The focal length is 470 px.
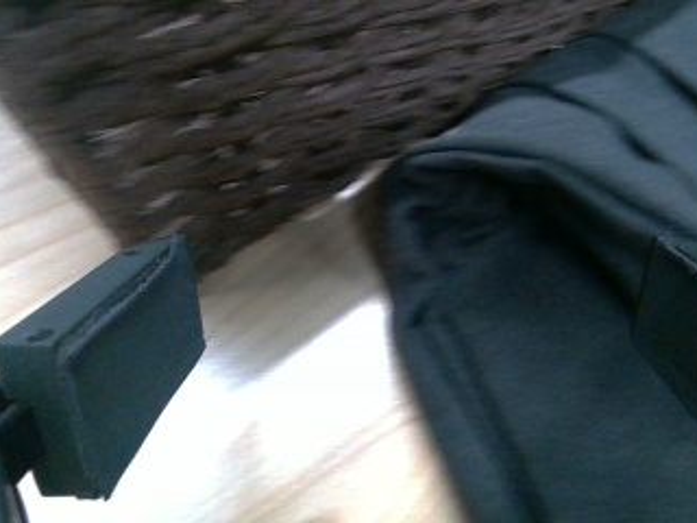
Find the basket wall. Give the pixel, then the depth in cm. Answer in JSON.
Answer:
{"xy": [253, 107], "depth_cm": 10.9}

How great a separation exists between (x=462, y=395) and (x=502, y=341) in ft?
0.064

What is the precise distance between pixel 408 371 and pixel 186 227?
2.92 inches

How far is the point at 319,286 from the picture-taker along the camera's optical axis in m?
0.151

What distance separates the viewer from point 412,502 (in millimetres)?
124

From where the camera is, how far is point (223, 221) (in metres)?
0.135

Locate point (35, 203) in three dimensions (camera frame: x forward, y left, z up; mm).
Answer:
(160, 100, 19)

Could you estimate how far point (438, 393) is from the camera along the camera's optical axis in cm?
13.5

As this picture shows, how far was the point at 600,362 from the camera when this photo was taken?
0.128 m

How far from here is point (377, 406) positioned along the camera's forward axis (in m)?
0.135

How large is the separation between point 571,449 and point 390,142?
0.108 m

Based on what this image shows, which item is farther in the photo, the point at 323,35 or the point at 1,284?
the point at 1,284

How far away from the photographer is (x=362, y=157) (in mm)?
154

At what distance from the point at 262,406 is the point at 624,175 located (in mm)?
132

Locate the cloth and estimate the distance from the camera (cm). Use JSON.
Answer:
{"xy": [600, 284], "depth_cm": 14.2}

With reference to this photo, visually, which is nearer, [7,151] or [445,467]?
[445,467]

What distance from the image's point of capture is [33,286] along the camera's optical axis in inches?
5.81

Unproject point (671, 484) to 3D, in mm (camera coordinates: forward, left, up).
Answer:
(124, -90, -63)

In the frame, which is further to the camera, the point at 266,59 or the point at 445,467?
the point at 445,467
